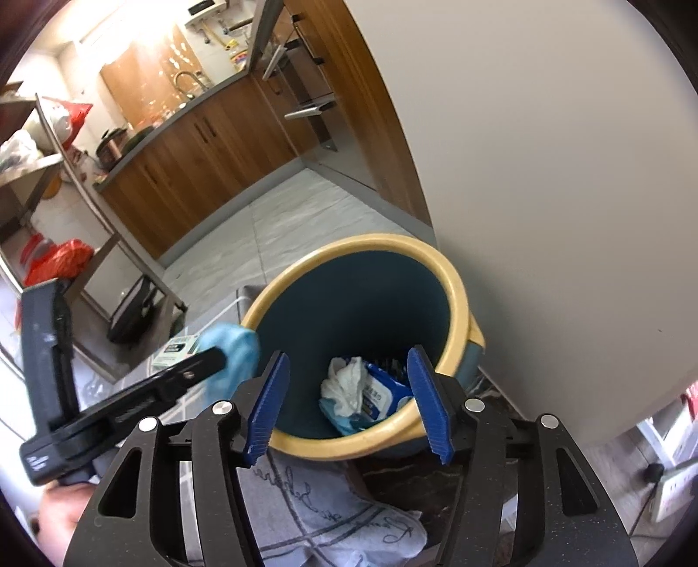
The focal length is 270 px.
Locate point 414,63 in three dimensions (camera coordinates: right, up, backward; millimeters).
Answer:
(47, 164, -141)

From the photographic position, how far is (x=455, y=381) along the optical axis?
3.50 inches

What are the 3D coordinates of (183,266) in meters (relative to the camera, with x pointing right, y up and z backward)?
(-1.004, 0.133, -1.394)

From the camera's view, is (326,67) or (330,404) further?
(326,67)

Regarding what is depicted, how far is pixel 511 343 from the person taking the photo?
26.7cm

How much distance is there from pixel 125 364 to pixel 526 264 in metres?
1.104

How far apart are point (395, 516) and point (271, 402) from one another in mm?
261

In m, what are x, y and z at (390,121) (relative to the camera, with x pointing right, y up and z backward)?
(0.072, 0.302, -0.413)

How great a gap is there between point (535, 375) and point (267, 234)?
1110 millimetres

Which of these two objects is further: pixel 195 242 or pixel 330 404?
pixel 195 242

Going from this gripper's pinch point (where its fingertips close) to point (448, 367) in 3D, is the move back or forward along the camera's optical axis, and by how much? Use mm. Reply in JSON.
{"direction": "forward", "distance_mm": 49}

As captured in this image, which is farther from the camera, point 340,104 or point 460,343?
point 340,104

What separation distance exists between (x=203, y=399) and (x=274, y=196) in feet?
4.482

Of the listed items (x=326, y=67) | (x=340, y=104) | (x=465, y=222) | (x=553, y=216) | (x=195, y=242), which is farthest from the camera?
(x=195, y=242)

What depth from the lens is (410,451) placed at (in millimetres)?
341

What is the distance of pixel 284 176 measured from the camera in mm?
1575

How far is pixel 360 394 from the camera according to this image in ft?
1.182

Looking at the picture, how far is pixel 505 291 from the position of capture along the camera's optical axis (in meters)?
0.227

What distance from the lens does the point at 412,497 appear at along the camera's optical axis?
0.312 meters

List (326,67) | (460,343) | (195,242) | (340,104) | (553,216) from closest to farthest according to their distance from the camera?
1. (553,216)
2. (460,343)
3. (326,67)
4. (340,104)
5. (195,242)

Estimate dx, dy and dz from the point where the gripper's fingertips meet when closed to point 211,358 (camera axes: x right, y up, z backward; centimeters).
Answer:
(-9.7, -1.1, -3.5)

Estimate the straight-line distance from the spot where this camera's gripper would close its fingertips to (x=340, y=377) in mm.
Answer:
269

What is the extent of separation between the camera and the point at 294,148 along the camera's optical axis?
4.901 feet

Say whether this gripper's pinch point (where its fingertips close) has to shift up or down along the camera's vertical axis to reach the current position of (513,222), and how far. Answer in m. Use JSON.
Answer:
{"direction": "up", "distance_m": 0.085}

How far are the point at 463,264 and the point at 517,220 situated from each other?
0.396 feet

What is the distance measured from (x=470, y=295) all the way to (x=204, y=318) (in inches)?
16.83

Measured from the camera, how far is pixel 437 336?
35.0 cm
